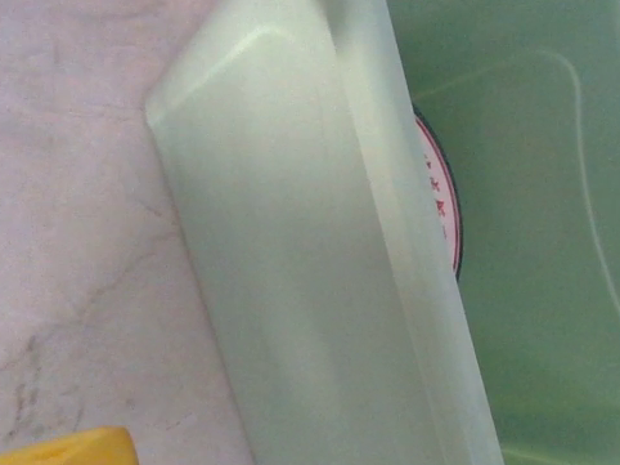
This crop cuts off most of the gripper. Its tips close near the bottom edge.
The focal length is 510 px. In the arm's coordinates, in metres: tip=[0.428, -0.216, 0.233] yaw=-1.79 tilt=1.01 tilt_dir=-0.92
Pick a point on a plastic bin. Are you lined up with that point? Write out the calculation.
Plastic bin: at (413, 447)
Spot straight below the gripper: (66, 417)
Gap right in the image ≈ 0.066 m
Gap up in the image ≈ -0.008 m
Image right, in the arm's axes = (cos(yaw), sin(yaw)) = (cos(-1.79), sin(-1.79)) = (-0.217, -0.976)
Image up, in the arm's axes = (-sin(yaw), cos(yaw)) = (0.976, -0.217)
Move = gap right * image right + gap up * image up = 0.066 * (-0.217, -0.976) + (-0.008) * (0.976, -0.217) = (-0.022, -0.063) m
Target = tip + move = (0.428, -0.216) + (-0.022, -0.063) = (0.406, -0.279) m
Length of the move = sqrt((-0.022)^2 + (-0.063)^2) = 0.067 m
Lined up (within 0.02 m)? 0.067 >= 0.02, so no
